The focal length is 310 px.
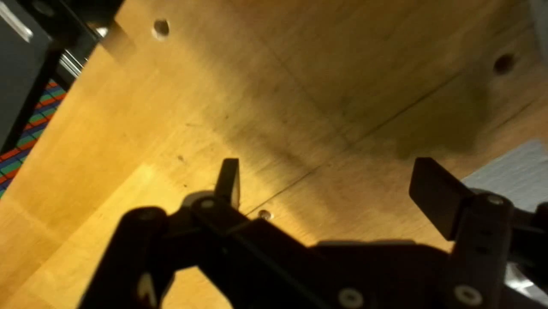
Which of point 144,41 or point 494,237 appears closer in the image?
point 494,237

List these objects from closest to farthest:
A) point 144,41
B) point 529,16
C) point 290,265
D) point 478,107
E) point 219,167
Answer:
point 290,265 < point 529,16 < point 478,107 < point 144,41 < point 219,167

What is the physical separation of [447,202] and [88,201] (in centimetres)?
26.0

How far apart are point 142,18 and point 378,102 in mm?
137

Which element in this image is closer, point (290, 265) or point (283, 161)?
point (290, 265)

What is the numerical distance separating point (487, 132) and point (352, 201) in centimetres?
8.2

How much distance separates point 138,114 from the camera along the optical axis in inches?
8.11

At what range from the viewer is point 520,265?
117mm

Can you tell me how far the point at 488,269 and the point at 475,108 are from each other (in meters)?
0.108

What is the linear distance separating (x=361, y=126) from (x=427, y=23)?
0.189 feet

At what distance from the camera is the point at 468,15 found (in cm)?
13.9

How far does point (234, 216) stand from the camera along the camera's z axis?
0.104 meters

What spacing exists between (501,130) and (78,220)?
0.314m

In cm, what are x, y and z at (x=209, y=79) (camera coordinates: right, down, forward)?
(-3.8, -4.5, 18.2)

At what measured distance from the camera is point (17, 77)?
21.2cm

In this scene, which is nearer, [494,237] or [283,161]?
[494,237]

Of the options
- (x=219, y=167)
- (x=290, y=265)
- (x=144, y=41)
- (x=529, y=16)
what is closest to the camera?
(x=290, y=265)

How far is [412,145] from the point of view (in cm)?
17.3

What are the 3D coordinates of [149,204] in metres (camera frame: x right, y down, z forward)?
(-0.097, 0.037, 0.243)

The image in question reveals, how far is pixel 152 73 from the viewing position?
189mm

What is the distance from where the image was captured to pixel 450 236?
13.2cm

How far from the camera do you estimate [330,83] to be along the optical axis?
0.549 ft

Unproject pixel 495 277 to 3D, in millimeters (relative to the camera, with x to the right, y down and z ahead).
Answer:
(50, 27, 72)
